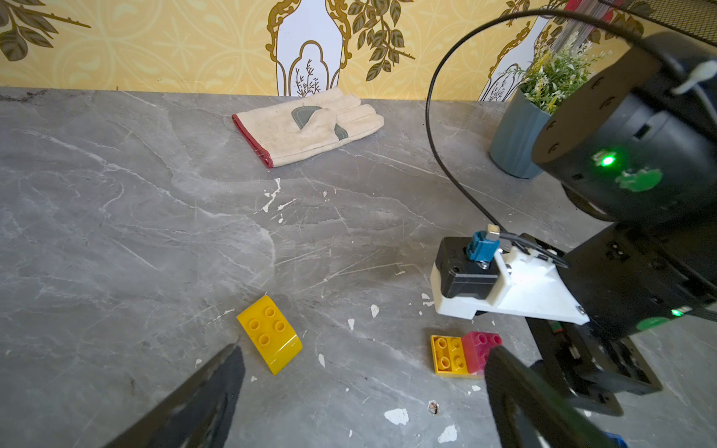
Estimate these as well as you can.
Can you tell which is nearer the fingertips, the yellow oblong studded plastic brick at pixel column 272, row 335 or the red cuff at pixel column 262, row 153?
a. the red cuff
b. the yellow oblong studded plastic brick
b. the yellow oblong studded plastic brick
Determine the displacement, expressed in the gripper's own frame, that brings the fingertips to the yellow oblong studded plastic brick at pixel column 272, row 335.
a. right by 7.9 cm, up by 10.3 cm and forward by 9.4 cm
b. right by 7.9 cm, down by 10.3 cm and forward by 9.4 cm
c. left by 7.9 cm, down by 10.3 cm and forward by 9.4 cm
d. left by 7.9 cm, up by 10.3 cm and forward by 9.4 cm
c. left by 7.9 cm, down by 10.3 cm and forward by 9.4 cm
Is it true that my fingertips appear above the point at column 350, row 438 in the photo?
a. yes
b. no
a. yes
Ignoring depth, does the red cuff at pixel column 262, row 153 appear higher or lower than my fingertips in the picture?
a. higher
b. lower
a. higher
